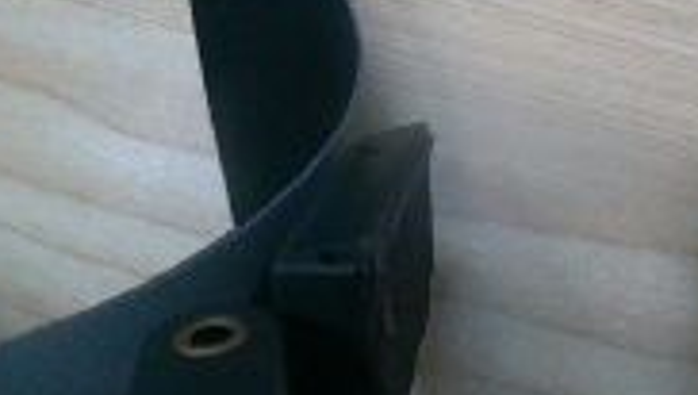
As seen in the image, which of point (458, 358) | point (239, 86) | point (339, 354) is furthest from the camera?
point (239, 86)

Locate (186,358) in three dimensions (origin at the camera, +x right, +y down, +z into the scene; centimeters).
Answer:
(-1.2, 1.2, 6.8)

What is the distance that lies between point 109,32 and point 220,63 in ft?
0.072

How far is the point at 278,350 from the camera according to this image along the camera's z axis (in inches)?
2.65

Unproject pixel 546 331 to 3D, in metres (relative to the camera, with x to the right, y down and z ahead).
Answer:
(0.025, 0.017, 0.105)

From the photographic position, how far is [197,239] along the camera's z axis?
121mm

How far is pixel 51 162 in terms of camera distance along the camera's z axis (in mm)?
131

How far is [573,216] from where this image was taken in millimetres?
112

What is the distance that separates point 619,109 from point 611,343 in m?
0.036

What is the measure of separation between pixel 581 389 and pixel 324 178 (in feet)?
0.136

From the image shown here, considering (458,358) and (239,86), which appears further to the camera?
(239,86)

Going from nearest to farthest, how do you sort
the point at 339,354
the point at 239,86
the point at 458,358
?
the point at 339,354 → the point at 458,358 → the point at 239,86

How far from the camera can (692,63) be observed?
0.393 feet

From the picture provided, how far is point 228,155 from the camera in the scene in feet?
0.411

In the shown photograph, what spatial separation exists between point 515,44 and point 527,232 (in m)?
0.032

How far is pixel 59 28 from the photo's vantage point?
0.471 feet

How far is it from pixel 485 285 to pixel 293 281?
0.152 feet

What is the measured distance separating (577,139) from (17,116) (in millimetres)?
84

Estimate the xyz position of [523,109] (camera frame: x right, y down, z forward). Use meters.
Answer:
(0.026, -0.013, 0.121)

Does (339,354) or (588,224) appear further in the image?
(588,224)

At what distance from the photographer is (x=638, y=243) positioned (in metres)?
0.108

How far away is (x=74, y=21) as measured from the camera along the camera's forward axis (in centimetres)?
14.4
